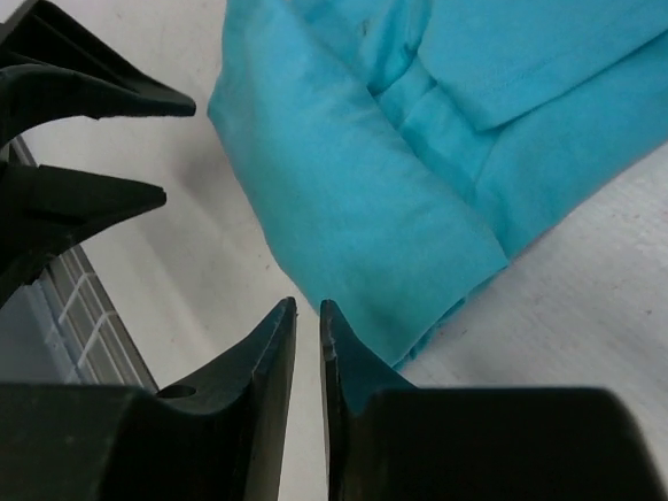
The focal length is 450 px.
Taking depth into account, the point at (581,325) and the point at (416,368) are 2.9 inches apart.
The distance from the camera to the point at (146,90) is 8.4 inches.
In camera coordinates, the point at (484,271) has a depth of 6.2 inches.
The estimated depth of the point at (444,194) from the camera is 6.8 inches.
